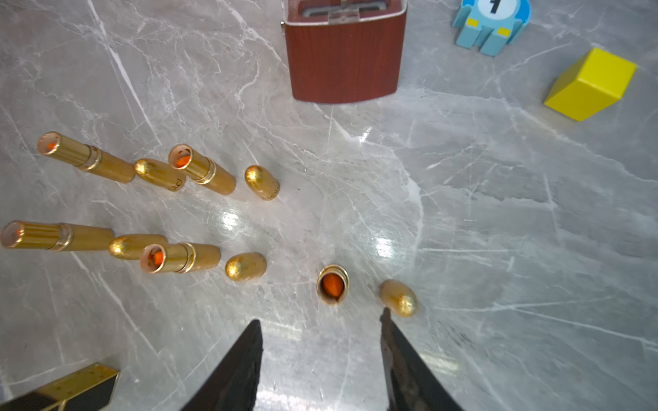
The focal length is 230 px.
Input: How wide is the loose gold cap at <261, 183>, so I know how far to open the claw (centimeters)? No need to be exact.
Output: 2 centimeters
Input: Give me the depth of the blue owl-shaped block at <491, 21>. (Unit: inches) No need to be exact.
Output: 7 inches
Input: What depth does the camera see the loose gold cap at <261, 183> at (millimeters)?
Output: 167 millimeters
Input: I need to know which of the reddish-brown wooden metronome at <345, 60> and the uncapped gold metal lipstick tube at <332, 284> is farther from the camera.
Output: The reddish-brown wooden metronome
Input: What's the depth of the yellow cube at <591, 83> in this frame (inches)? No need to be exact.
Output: 6 inches
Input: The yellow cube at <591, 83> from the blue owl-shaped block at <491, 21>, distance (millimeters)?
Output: 84 millimeters
